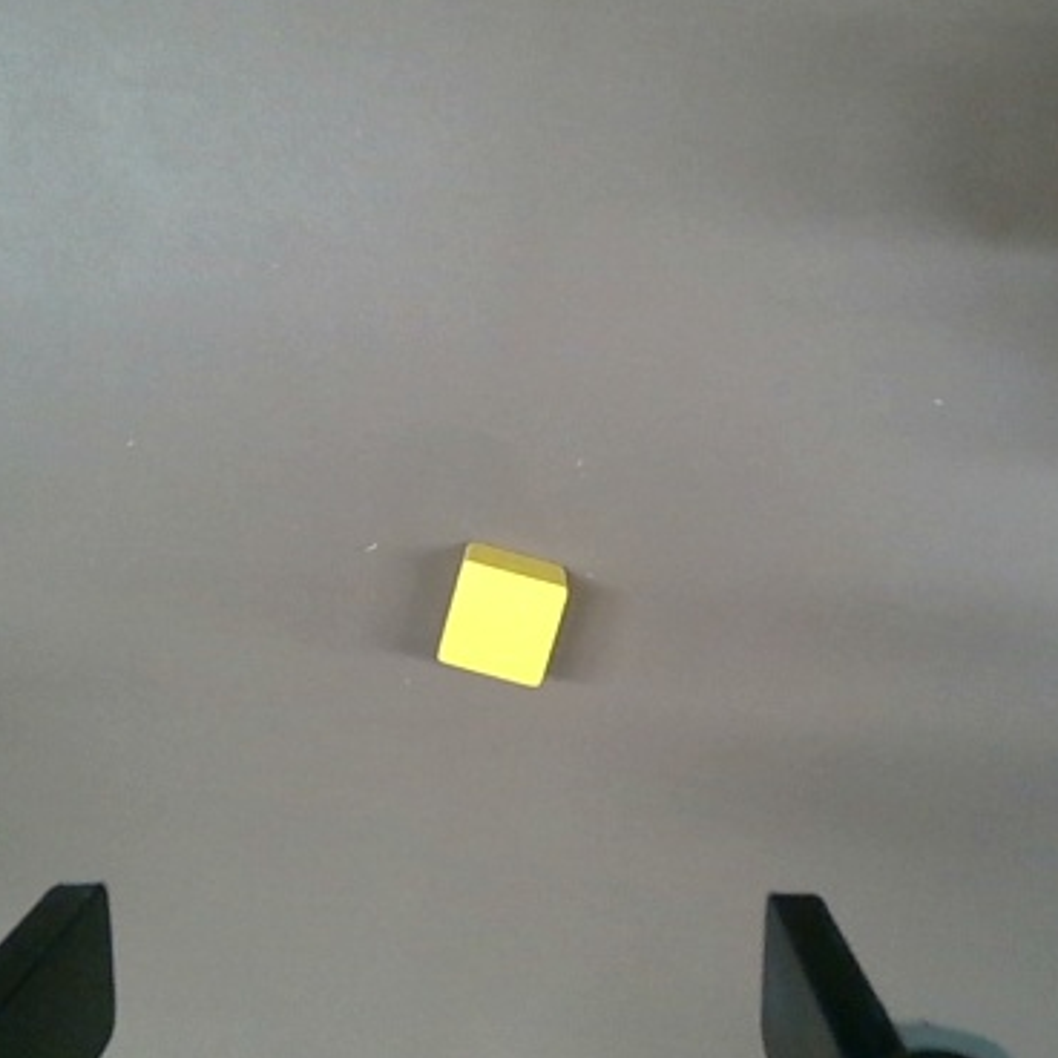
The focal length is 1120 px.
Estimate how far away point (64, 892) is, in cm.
14.8
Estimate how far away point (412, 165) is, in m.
0.53
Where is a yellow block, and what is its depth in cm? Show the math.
Position in the image: (510, 596)
Opposite edges: (489, 673), (521, 556)
Apparent size = √((521 - 489)² + (673 - 556)²) = 121 px
Actual size ≈ 5.6 cm
Depth = focal length · actual size / apparent size = 1120 · 5.6 / 121 = 51.8 cm
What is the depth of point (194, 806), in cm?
58.4
